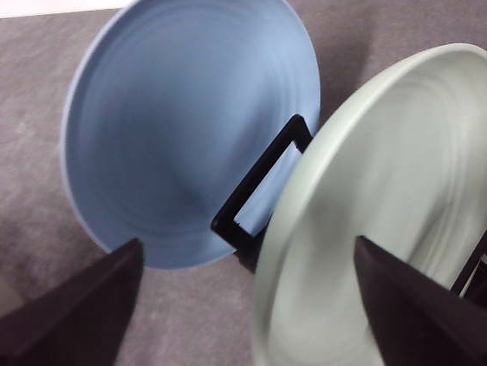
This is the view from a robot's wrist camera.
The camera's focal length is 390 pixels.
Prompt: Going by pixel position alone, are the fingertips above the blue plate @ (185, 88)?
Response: no

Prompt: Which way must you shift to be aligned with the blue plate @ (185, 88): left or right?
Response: left

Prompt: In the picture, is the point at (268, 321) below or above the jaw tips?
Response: below

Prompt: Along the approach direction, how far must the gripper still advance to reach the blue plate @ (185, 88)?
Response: 16.2 centimeters

